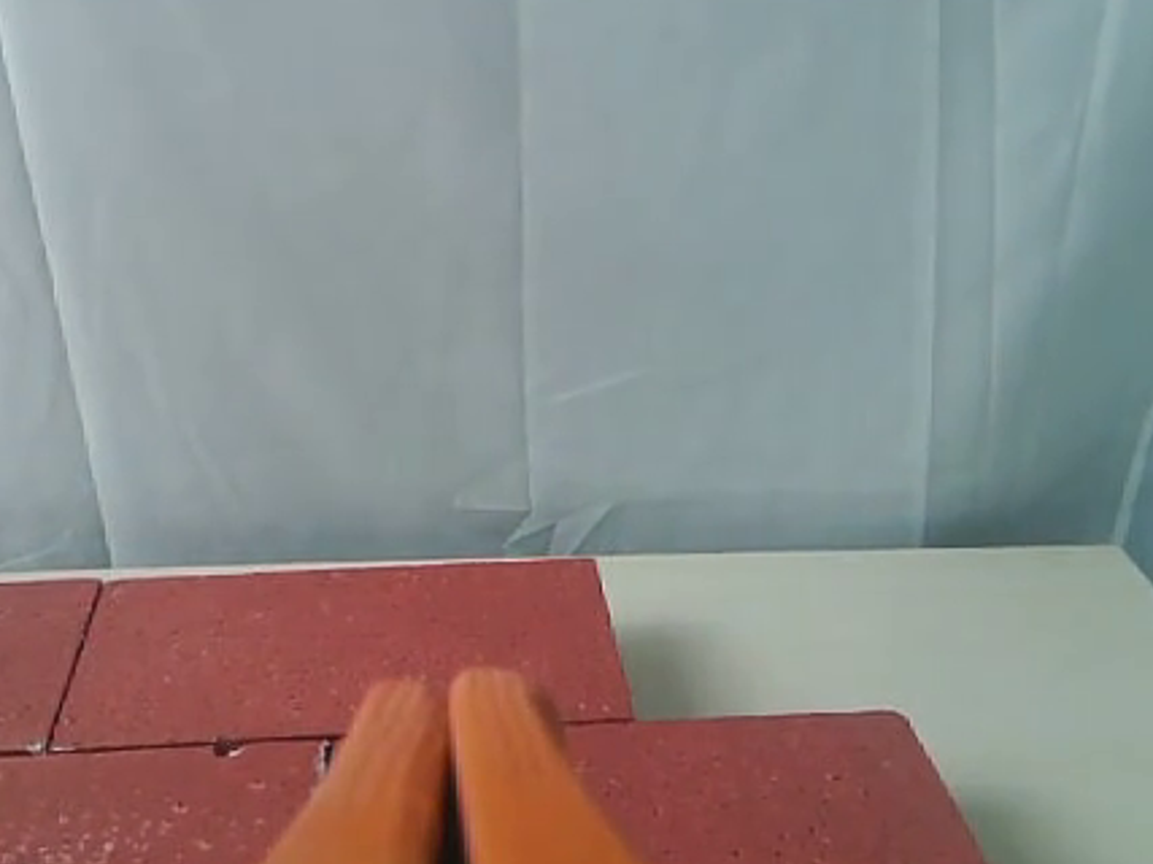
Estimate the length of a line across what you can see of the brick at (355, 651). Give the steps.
Real size ≈ 23.4 cm
Edges: (78, 664), (612, 639)
Size in the image = √((612 - 78)² + (664 - 639)²) = 535 px
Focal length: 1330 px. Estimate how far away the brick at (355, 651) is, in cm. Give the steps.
Depth = focal length · real size / size in the image = 1330 · 23.4 / 535 = 58.2 cm
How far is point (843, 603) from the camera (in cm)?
70.0
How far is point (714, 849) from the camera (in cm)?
48.6
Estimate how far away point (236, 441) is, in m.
0.741
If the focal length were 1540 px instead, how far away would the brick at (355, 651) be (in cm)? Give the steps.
Depth = focal length · real size / size in the image = 1540 · 23.4 / 535 = 67.4 cm
